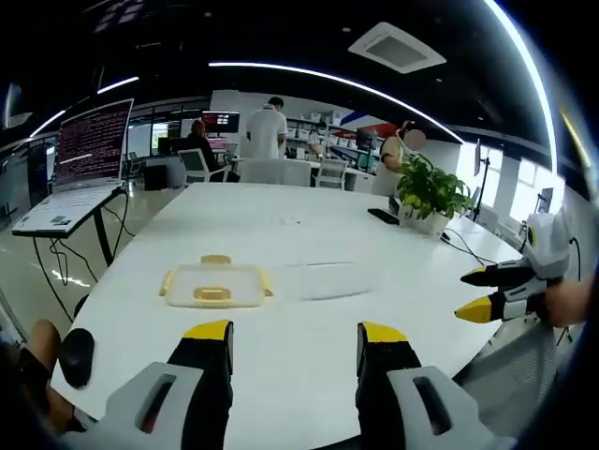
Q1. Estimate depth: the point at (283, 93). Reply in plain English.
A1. In camera coordinates, the point at (283, 93) has a depth of 480.9 centimeters.

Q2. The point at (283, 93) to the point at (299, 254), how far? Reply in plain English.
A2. The vector from the point at (283, 93) to the point at (299, 254) has a length of 600.7 centimeters.

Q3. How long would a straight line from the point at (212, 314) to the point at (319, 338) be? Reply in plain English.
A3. Between the point at (212, 314) and the point at (319, 338), the distance is 16.7 centimeters.

